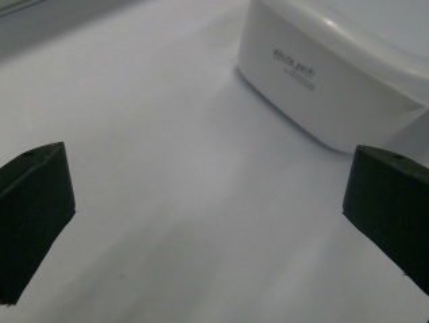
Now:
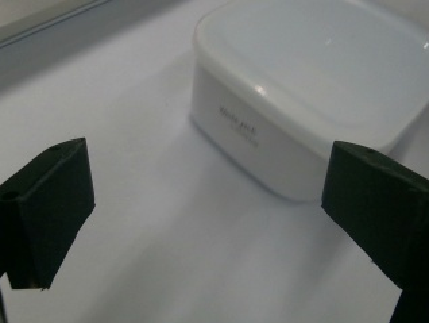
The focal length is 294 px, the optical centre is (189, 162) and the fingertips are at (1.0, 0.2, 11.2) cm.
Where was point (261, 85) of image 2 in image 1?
[329, 18]
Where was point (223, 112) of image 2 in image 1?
[277, 55]
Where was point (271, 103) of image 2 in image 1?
[340, 34]
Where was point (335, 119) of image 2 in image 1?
[410, 51]
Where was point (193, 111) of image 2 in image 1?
[240, 62]
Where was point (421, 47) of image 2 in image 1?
out of view
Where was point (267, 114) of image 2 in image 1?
[333, 46]
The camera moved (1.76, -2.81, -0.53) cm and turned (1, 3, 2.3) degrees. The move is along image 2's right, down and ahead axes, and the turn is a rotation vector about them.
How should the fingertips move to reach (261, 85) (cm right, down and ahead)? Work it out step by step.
Match in image 1: (329, 18)
Lens distortion: small
Corrected for the turn = (329, 18) rotated by (-1, -3, -2.3) degrees = (304, 22)
Disparity in y = 22 − 85 = -63 px
Pixels from centre = 22 − 162 = -140 px
Depth = (focal length × move down − pixels from centre × move ahead) ÷ disparity = (294 × (-2.81) − (-140) × (-0.53)) ÷ (-63) = (-826.14 − 74.2) ÷ (-63) = -900.34 ÷ (-63) = 14.3 cm
Right of the camera = (x − centre x) × depth ÷ focal length = (261 − 189) × 14.3 ÷ 294 = 3.5 cm
Down from the camera = (y − centre y) × depth ÷ focal length = (85 − 162) × 14.3 ÷ 294 = -3.7 cm
Offset = (right, down, depth) − fingertips = (3.5, -3.7, 14.3) − (1.0, 0.2, 11.2) = (2.5, -3.9, 3.1) cm
If I closed now, would that point be between the fingertips? no
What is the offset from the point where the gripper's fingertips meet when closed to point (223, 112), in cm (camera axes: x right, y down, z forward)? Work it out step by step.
Match in image 1: (277, 55)
Lens distortion: small
Corrected for the turn = (277, 55) rotated by (-1, -3, -2.3) degrees = (256, 59)
Disparity in y = 59 − 112 = -53 px
Pixels from centre = 59 − 162 = -103 px
Depth = (focal length × move down − pixels from centre × move ahead) ÷ disparity = (294 × (-2.81) − (-103) × (-0.53)) ÷ (-53) = (-826.14 − 54.59) ÷ (-53) = -880.73 ÷ (-53) = 16.6 cm
Right of the camera = (x − centre x) × depth ÷ focal length = (223 − 189) × 16.6 ÷ 294 = 1.9 cm
Down from the camera = (y − centre y) × depth ÷ focal length = (112 − 162) × 16.6 ÷ 294 = -2.8 cm
Offset = (right, down, depth) − fingertips = (1.9, -2.8, 16.6) − (1.0, 0.2, 11.2) = (0.9, -3.0, 5.4) cm
If I closed now, would that point be between the fingertips? no
